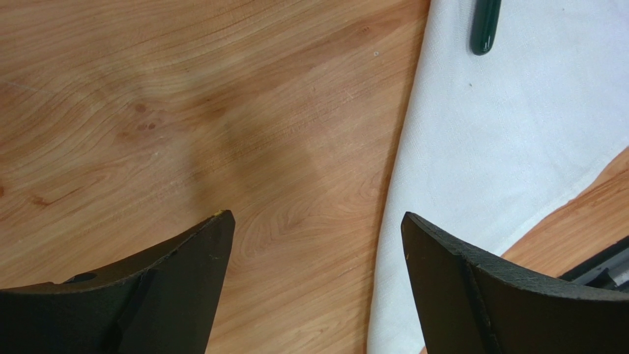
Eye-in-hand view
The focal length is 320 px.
How far is the napkin @ 501,140 from where the picture was taken, in cm? Just the number.

24.2

How far does the camera sit from the surface at 410,315, in cm? Just the number.

26.3

Please tell me whether the surface at 609,49 or the surface at 277,50 is farther from the camera.

surface at 609,49

What's the depth to the surface at 461,55, in cm? Just the number.

21.7

Compute the depth of the surface at 207,91 in camera coordinates. Answer in cm. Just the number.

18.7

Estimate depth: the surface at 376,91. Answer in cm. Just the number.

21.0

Distance of the surface at 277,337 from the lens, in cm? Just the number.

24.0

